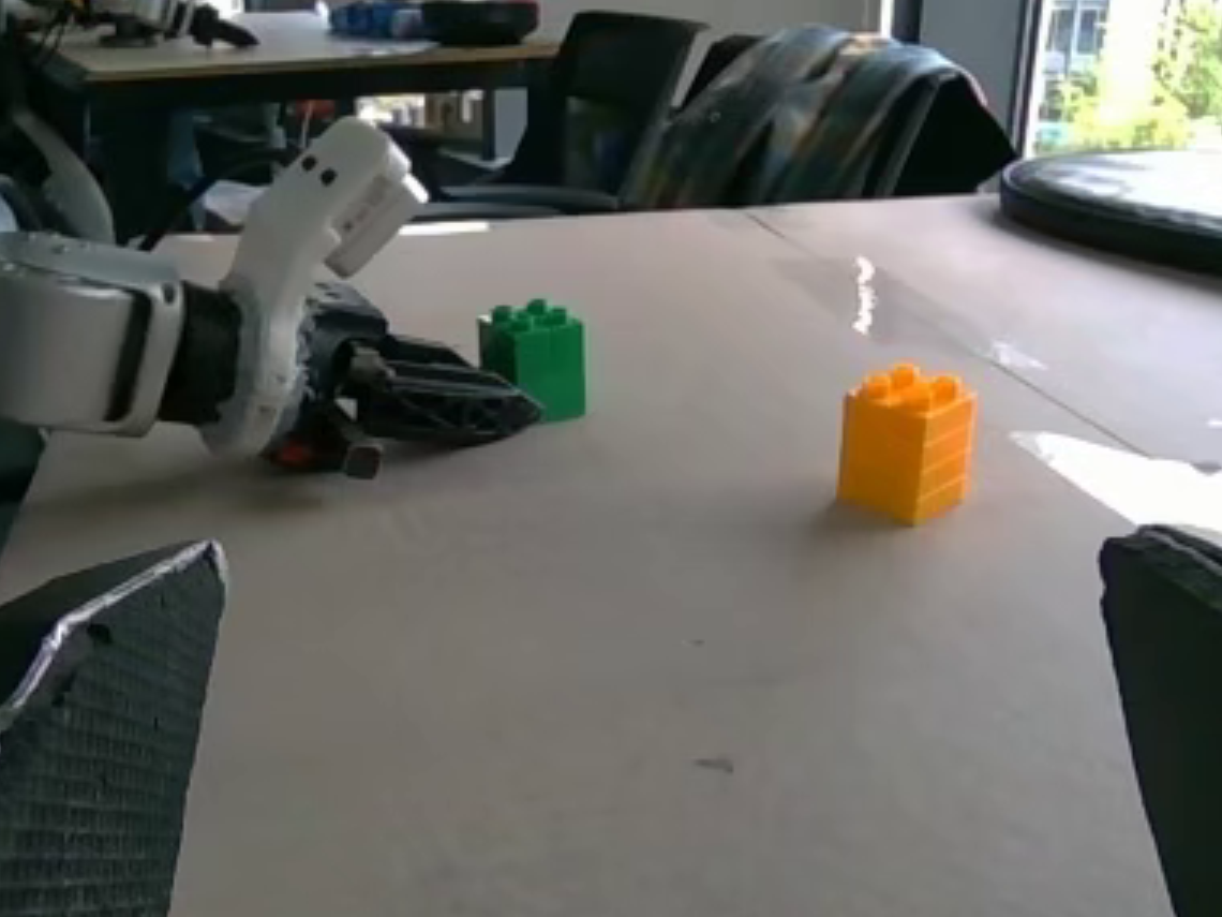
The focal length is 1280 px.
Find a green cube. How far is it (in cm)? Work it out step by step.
Pixel: (532, 345)
Edges: (530, 304), (534, 397)
Span in the image = sqrt((534 - 530)^2 + (397 - 304)^2) = 93 px
Actual span: about 3.5 cm
Distance from the camera = focal length * actual span / span in the image = 1280 * 3.5 / 93 = 48.2 cm
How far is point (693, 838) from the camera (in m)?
0.267
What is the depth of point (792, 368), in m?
0.541
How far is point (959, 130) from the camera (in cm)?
106.1
